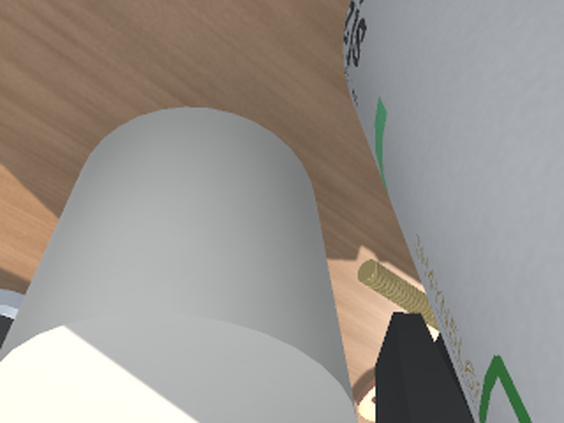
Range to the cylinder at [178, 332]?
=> About 6cm.
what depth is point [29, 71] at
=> About 10cm.
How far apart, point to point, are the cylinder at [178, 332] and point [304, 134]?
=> About 6cm.
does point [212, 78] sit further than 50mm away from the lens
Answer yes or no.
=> Yes.
